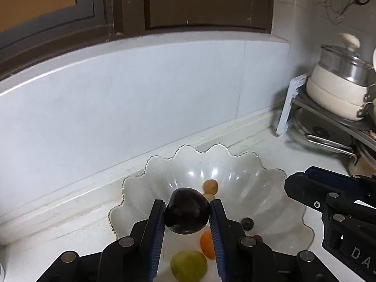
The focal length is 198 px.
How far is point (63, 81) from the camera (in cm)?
20.1
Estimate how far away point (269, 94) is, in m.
0.471
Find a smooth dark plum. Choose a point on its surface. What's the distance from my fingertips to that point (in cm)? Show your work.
Where the fingertips would meet: pixel (187, 206), depth ≈ 13.1 cm
Smooth dark plum: pixel (188, 211), depth ≈ 11.0 cm
Ahead = object depth - fingertip depth = 11.0 - 13.1 = -2.1 cm
Right of the fingertips ≈ 0.1 cm
Down from the fingertips ≈ -0.2 cm
Straight-line distance = sqrt(ahead^2 + right^2 + down^2) = sqrt((-2.1)^2 + 0.1^2 + (-0.2)^2) = 2.1 cm
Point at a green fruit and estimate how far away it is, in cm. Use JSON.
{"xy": [188, 267], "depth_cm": 21.0}
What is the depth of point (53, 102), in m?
0.208
